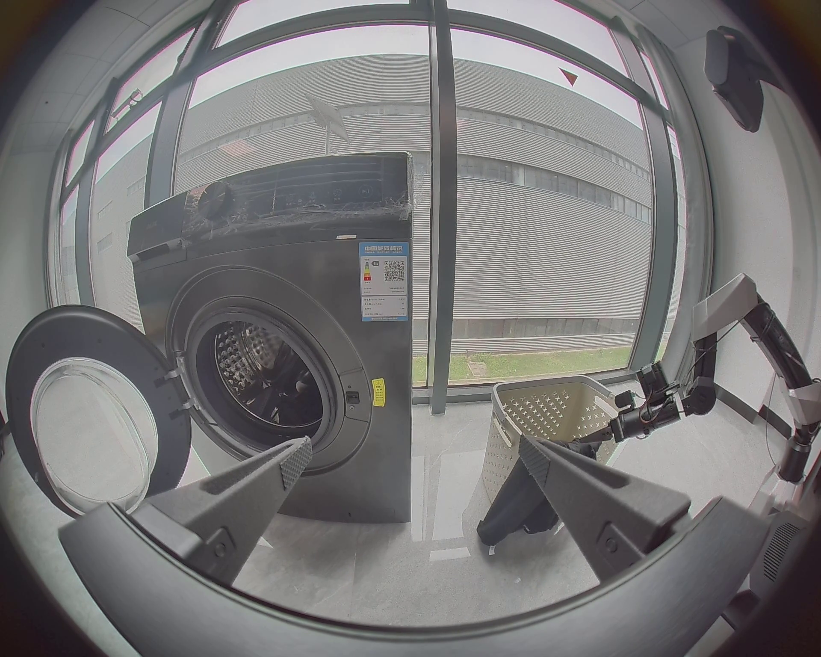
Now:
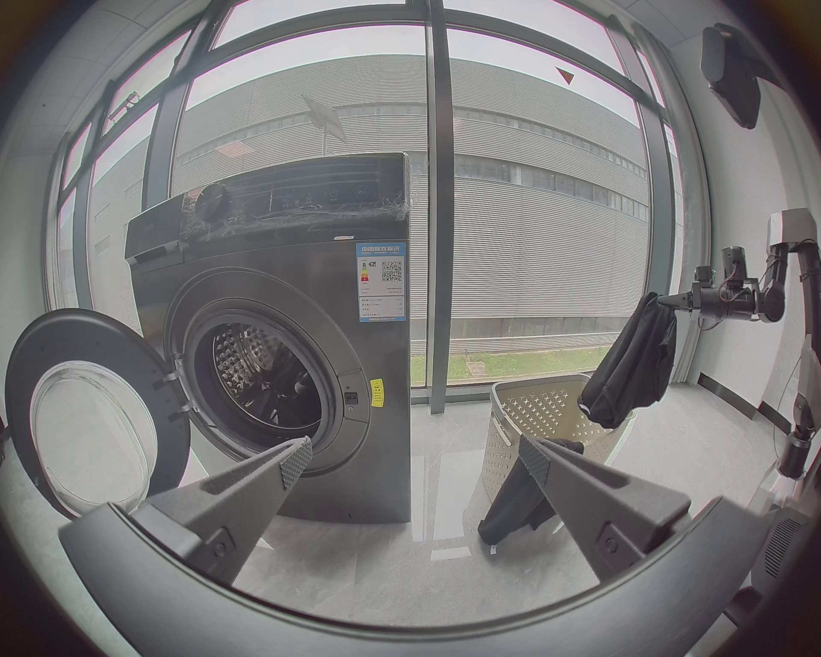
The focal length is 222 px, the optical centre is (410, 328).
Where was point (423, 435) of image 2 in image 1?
[424, 435]
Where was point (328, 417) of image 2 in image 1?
[329, 416]
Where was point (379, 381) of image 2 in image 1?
[380, 381]
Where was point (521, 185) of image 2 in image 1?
[524, 186]
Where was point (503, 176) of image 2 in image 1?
[505, 177]
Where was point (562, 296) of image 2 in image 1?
[564, 297]
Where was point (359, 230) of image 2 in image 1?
[362, 229]
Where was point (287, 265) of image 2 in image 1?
[290, 264]
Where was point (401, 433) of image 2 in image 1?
[402, 433]
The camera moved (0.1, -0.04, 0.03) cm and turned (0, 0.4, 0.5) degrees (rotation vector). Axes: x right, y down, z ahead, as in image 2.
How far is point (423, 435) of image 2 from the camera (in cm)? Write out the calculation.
Same point in image 1: (424, 435)
Lens distortion: small
Without the rotation = (424, 435) rotated by (0, -0.4, -0.5) degrees = (423, 435)
Parallax in x = 423 − 423 = 0 px, too small to triangulate
Estimated depth ≈ 86.8 cm
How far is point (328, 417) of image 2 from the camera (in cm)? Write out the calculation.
Same point in image 1: (329, 416)
Lens distortion: small
Without the rotation = (329, 416) rotated by (0, -0.4, -0.5) degrees = (328, 417)
Parallax in x = 328 − 328 = 0 px, too small to triangulate
Estimated depth ≈ 36.9 cm
